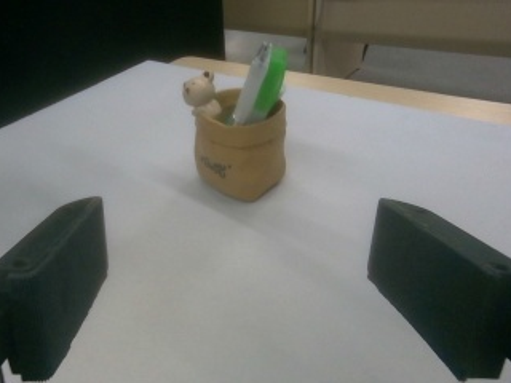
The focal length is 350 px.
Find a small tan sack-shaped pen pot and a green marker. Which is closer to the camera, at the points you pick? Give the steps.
Small tan sack-shaped pen pot: at (240, 150), depth: about 27.8 cm
Green marker: at (273, 78), depth: about 24.1 cm
Compare the depths: 24.1 < 27.8
Answer: green marker
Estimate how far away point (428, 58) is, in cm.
215.9
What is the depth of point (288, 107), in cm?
44.4
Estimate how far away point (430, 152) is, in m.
0.333
